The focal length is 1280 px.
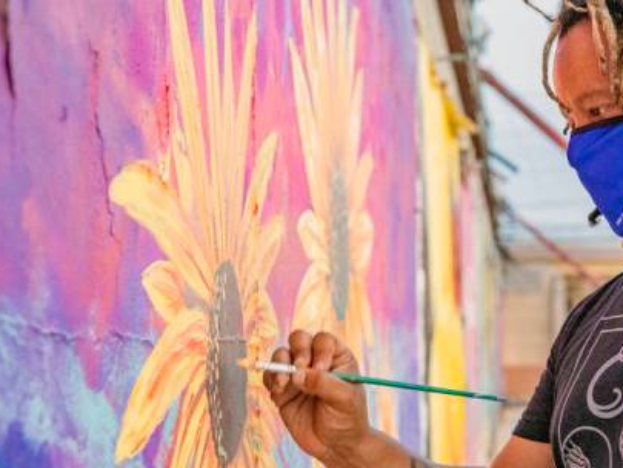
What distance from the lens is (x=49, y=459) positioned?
1185 mm

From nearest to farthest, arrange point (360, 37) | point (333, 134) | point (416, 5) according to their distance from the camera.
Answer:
point (333, 134) < point (360, 37) < point (416, 5)

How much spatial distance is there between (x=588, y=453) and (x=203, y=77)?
780 millimetres

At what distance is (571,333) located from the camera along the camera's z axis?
219 cm

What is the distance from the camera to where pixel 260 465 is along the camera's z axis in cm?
213

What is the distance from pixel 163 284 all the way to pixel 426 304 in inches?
173

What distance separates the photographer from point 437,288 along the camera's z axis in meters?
6.60

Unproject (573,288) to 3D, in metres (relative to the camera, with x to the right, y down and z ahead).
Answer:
(7.92, 1.65, 38.53)

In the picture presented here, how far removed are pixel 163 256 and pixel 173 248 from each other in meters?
0.04

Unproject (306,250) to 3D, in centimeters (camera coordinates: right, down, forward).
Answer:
(-1, 3, 265)

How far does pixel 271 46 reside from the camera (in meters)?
2.31

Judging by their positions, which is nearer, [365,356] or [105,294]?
[105,294]

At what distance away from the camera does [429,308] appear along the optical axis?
609 centimetres

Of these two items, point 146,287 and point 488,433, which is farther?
point 488,433

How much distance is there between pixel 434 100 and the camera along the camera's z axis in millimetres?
6438

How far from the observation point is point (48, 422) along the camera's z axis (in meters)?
1.18

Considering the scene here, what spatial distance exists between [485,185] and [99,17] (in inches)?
434

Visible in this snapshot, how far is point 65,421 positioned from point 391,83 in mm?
3285

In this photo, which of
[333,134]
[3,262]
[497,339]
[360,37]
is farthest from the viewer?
[497,339]

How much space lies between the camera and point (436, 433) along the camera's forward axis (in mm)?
5943

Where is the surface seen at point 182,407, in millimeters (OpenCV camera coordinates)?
(-165, 222, 1651)

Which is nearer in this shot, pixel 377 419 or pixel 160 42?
pixel 160 42

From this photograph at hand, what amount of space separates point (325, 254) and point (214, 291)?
108 centimetres
